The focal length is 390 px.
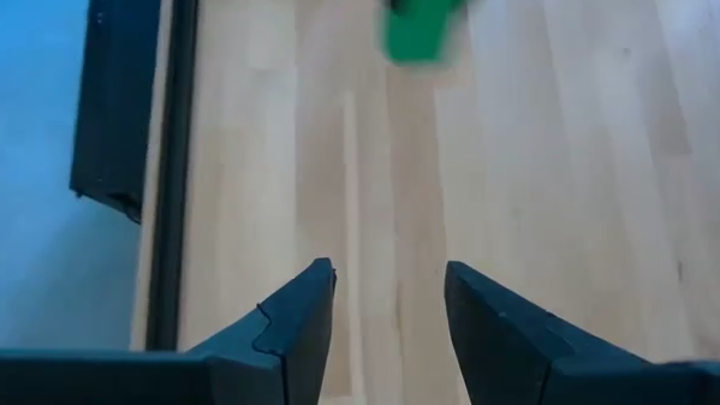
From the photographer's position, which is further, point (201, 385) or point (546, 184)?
point (546, 184)

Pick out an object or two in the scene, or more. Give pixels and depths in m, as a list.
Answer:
- green block (418, 24): 0.185 m

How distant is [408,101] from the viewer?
1.349 ft

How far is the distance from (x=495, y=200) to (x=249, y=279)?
0.816 feet

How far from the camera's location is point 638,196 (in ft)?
1.322

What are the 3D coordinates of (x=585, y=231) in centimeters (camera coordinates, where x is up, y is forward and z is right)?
(-2.9, 38.8, 22.5)

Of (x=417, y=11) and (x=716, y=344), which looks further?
(x=716, y=344)

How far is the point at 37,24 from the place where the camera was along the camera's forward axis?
1.276m

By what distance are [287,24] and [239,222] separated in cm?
22.5

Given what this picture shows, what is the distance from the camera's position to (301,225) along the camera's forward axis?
0.365 m

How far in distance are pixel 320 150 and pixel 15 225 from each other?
118.5 cm

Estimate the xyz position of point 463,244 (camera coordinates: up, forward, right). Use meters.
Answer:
(-0.041, 0.374, 0.099)

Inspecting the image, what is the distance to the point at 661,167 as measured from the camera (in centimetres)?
41.5

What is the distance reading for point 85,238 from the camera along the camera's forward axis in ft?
3.589

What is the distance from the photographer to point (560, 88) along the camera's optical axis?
0.431 m

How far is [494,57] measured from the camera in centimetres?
43.5

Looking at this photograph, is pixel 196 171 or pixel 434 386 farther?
pixel 196 171

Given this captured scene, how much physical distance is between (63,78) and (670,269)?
157.8 centimetres
